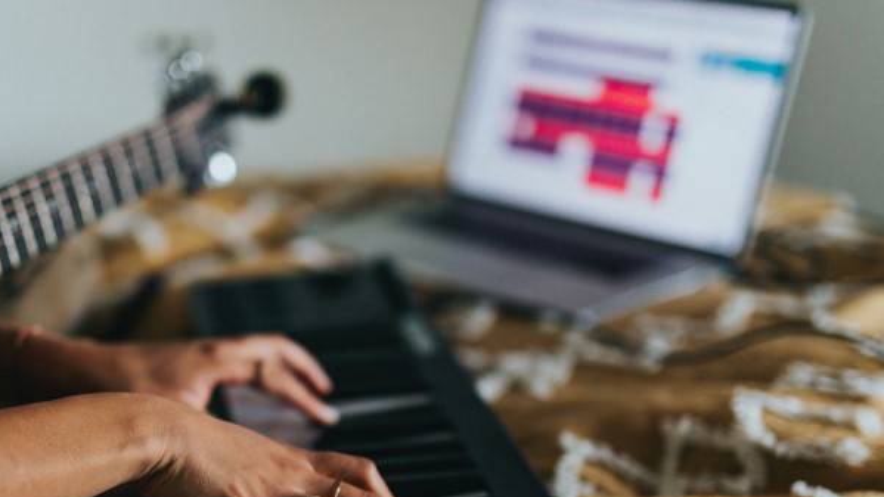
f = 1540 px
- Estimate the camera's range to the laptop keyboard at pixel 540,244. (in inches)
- 56.9 in from the camera.
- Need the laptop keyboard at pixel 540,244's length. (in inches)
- It's 8.8 in long.
